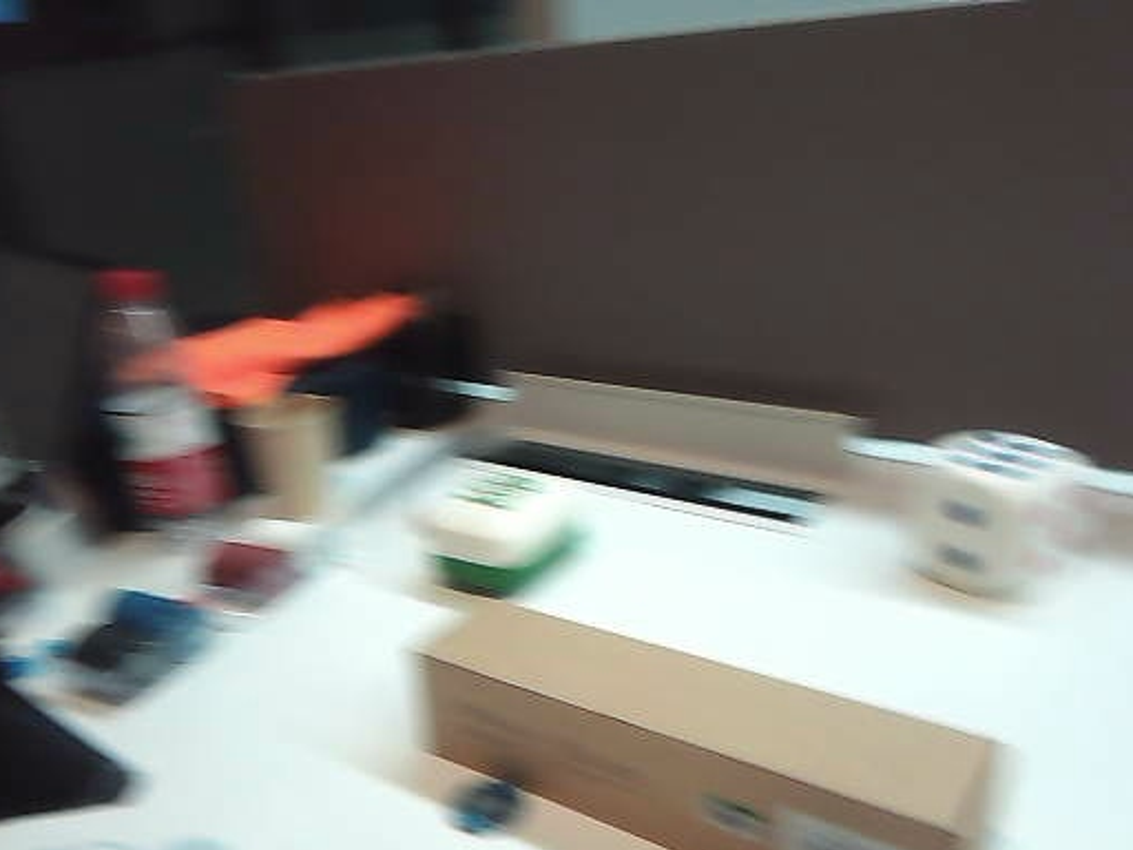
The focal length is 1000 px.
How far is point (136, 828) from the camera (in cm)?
53.4
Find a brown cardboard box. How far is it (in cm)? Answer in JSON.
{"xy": [824, 797], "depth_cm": 41.2}
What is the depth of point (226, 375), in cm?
91.5
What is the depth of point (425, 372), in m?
1.023
